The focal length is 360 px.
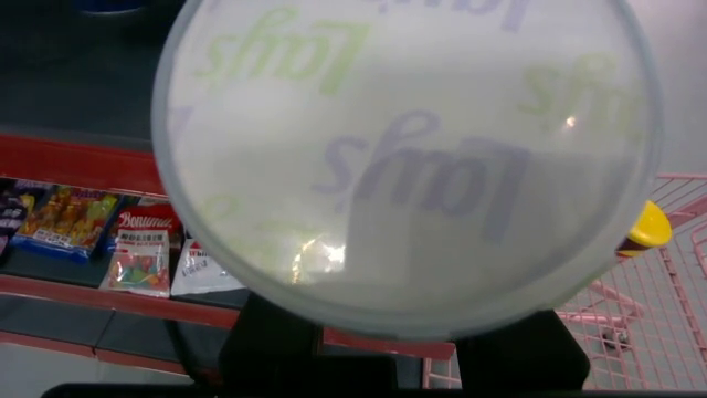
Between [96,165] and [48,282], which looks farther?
[48,282]

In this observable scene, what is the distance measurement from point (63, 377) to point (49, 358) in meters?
0.068

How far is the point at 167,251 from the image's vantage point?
666 mm

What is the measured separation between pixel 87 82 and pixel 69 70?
3.2cm

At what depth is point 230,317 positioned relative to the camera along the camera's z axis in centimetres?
65.2

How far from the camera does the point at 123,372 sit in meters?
1.004

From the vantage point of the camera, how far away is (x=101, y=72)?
1.128 ft

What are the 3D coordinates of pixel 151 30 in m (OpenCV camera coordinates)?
(-0.207, -0.177, 0.375)

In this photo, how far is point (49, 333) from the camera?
100.1cm

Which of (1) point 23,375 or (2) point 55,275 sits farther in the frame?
(1) point 23,375

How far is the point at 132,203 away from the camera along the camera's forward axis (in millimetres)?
724

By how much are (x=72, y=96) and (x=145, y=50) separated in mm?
81

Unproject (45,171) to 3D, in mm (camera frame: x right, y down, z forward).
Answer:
(-256, -25, 304)

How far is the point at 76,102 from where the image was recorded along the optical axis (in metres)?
0.320

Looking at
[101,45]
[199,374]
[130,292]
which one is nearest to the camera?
[101,45]

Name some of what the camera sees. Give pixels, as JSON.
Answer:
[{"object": "pink cart", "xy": [663, 321]}]

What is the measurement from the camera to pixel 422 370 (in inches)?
37.23

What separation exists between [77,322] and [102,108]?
38.63 inches
